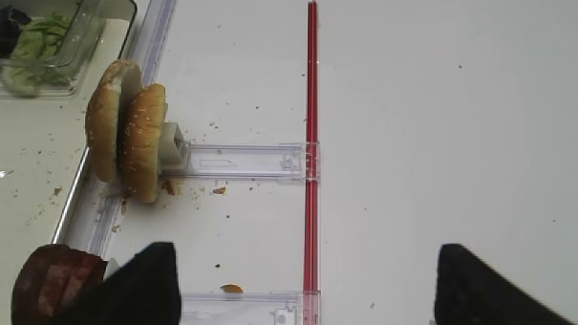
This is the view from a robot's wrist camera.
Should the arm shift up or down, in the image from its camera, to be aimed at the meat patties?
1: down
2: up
1
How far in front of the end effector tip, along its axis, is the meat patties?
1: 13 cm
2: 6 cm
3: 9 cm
1
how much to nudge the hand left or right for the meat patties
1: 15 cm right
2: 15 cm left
2
